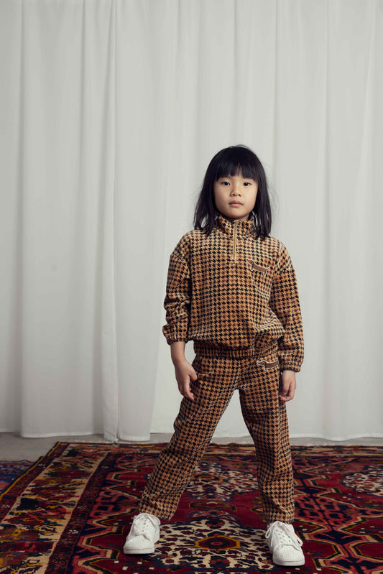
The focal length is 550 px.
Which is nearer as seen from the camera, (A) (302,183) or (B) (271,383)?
(B) (271,383)

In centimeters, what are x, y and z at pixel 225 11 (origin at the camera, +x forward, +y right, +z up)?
(259, 16, 128)

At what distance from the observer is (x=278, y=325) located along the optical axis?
4.57ft

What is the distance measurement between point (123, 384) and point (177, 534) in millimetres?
1187

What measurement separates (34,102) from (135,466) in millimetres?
1687

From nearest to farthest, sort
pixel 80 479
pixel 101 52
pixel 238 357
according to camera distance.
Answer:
pixel 238 357, pixel 80 479, pixel 101 52

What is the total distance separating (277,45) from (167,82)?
1.82 ft

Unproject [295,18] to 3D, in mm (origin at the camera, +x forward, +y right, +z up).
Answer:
(2607, 490, 1264)

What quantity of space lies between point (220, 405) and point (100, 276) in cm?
142

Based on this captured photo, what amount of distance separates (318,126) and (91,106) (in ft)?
3.50

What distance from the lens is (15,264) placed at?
2.66m

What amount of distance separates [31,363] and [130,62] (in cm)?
147

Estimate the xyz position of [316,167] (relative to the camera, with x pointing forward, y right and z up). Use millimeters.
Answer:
(2627, 592, 569)

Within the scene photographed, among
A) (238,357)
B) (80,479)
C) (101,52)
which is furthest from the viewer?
(101,52)

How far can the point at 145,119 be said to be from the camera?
257 centimetres

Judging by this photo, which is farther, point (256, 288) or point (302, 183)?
point (302, 183)

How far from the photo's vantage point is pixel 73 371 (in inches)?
104

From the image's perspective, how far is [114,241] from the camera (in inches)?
101

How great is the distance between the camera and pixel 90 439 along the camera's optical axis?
254 centimetres

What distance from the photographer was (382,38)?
2.65m

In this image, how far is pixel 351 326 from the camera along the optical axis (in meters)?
2.65

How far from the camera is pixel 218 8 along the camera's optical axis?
2586 millimetres
